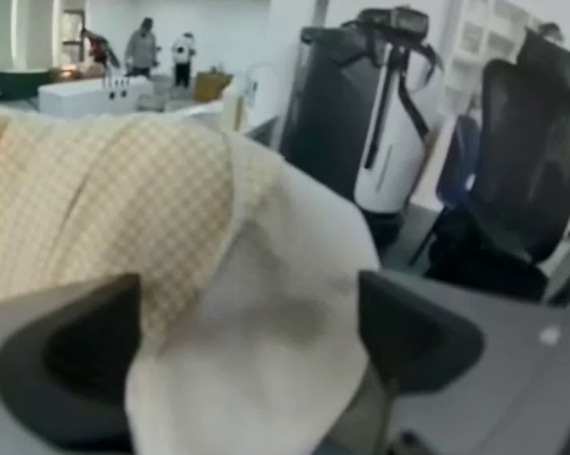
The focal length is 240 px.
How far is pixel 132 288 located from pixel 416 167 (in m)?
1.326

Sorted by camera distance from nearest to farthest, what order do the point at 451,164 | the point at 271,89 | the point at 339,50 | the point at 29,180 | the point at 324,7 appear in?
the point at 29,180
the point at 339,50
the point at 451,164
the point at 271,89
the point at 324,7

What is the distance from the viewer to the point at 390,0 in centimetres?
148.1

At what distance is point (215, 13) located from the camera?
3.459m

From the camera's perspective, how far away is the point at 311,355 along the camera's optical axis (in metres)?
0.130

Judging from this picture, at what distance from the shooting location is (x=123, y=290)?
6.9 centimetres

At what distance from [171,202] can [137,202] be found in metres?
0.020

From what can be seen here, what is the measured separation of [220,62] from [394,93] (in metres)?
4.687

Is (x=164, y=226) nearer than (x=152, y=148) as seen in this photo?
No

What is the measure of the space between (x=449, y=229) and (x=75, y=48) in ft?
23.105

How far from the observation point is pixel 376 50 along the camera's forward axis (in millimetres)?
781

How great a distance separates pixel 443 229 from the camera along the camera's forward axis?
71.5 centimetres

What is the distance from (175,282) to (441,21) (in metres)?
2.745

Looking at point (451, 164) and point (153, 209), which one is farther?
point (451, 164)

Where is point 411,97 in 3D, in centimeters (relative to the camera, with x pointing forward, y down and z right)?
(89.1, -52.6, 57.2)

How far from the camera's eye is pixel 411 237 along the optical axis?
1.655 m

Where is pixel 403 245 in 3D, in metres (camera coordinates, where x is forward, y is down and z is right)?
(1.576, 0.145, 0.780)

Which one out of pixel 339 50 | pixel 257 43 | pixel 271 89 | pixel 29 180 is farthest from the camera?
pixel 257 43

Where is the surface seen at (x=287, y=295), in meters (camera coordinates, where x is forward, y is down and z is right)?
(0.127, 0.035, 0.002)

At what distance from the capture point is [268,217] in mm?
120

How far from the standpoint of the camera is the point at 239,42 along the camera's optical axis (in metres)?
3.801

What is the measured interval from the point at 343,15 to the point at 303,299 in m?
2.528
